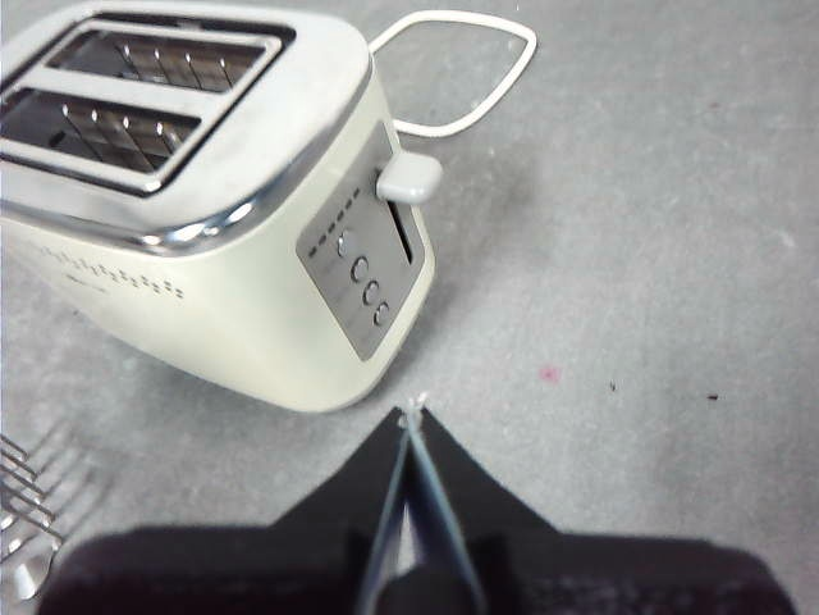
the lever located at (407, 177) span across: 2.8 centimeters
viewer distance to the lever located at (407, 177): 28.0 centimeters
